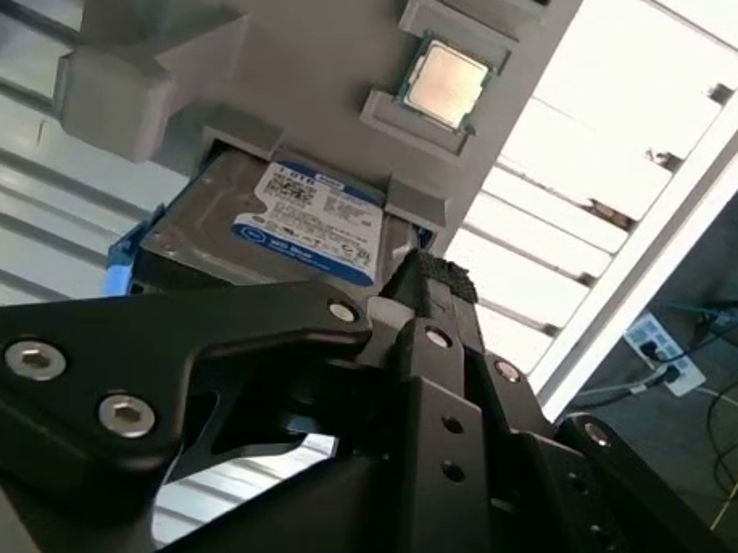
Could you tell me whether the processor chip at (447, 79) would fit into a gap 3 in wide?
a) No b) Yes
b
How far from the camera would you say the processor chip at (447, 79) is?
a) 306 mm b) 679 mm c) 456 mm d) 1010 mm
a
